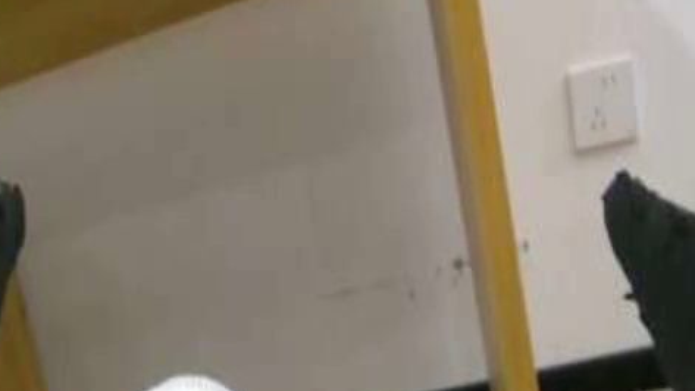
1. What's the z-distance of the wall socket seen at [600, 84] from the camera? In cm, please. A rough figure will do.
102 cm
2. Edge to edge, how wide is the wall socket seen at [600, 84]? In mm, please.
90 mm
